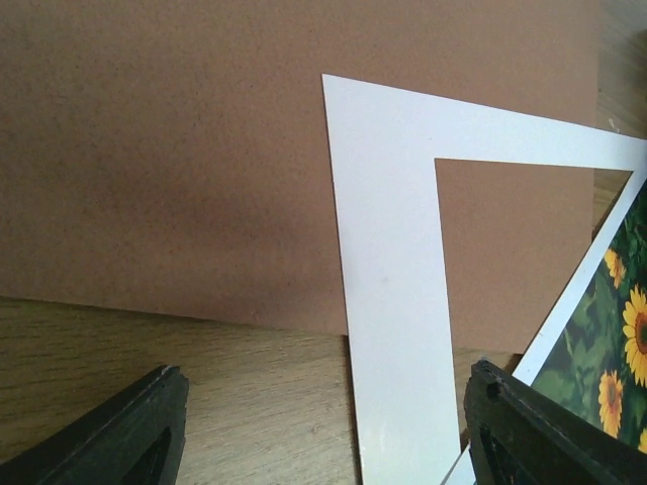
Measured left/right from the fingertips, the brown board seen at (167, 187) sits 4 cm left.
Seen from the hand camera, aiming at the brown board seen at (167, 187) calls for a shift up.
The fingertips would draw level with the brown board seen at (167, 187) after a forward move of 2 cm.
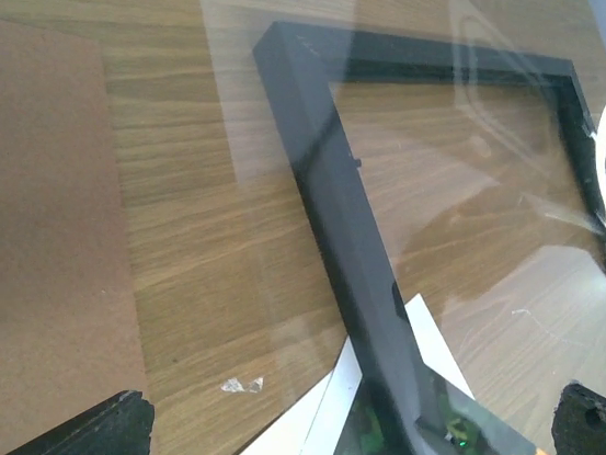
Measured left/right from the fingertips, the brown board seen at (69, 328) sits 9 cm left.
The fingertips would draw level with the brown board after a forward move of 5 cm.
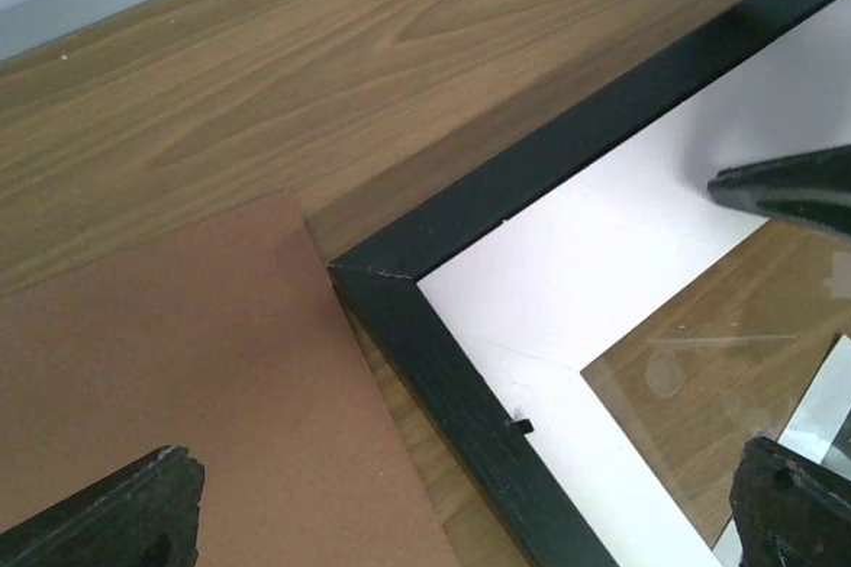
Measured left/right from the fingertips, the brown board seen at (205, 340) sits 8 cm left.
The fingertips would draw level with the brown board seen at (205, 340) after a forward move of 8 cm.
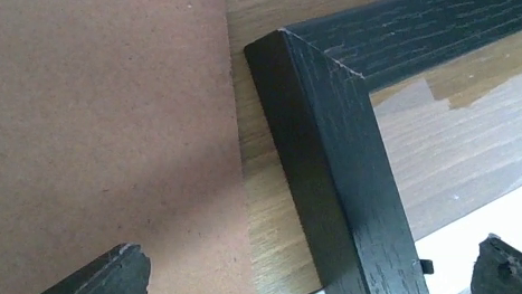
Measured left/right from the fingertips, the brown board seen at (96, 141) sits 5 cm left.
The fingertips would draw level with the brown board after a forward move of 2 cm.
